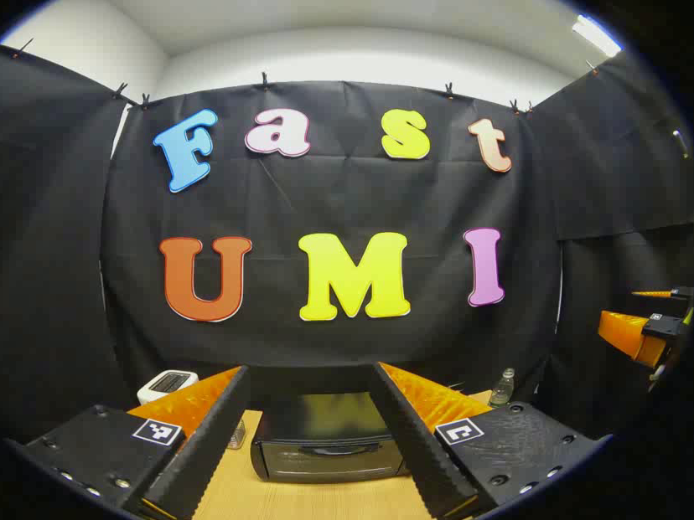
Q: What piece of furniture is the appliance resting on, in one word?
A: Table
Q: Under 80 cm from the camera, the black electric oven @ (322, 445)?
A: Yes.
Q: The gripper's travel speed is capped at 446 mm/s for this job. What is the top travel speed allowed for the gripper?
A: The gripper's travel speed is capped at 446 mm/s.
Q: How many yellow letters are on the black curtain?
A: Two yellow letters.
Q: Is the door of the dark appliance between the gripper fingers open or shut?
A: The door is shut.
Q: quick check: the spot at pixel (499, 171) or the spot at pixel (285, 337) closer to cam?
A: The spot at pixel (285, 337).
